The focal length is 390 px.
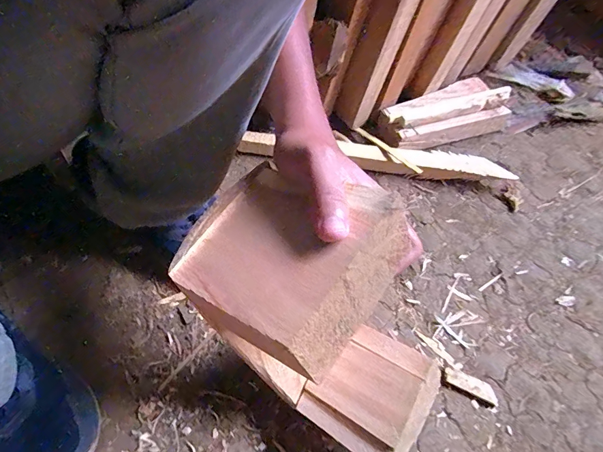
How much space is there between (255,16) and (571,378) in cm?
54.1

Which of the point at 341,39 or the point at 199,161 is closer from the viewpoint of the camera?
the point at 199,161

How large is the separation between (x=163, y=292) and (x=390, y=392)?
0.971ft

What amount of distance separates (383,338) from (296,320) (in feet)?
0.792

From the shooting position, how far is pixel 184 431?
1.404ft

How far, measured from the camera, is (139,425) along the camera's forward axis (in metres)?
0.424

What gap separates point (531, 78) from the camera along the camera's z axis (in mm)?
754

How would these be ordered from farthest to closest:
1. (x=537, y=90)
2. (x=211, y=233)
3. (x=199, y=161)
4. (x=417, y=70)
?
(x=537, y=90)
(x=417, y=70)
(x=199, y=161)
(x=211, y=233)

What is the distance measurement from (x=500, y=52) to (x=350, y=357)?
65.6cm

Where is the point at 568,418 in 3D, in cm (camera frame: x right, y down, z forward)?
(29.8, 21.7, 48.3)

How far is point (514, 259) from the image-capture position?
22.34 inches

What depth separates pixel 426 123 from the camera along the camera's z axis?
23.87 inches

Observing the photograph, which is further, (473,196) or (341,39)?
(473,196)

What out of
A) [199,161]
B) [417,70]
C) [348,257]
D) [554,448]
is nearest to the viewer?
[348,257]

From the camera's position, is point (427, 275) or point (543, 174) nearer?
point (427, 275)

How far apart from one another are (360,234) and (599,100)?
72.7 centimetres

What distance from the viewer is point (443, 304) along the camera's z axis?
1.728ft

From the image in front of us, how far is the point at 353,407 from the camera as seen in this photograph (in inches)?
15.20

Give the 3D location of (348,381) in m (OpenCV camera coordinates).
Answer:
(0.044, 0.155, 0.402)

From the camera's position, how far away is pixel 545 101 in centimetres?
71.0

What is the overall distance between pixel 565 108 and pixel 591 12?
10.28 inches

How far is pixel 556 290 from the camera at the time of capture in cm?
55.0

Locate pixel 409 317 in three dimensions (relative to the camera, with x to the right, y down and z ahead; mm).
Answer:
(134, 116, 516)
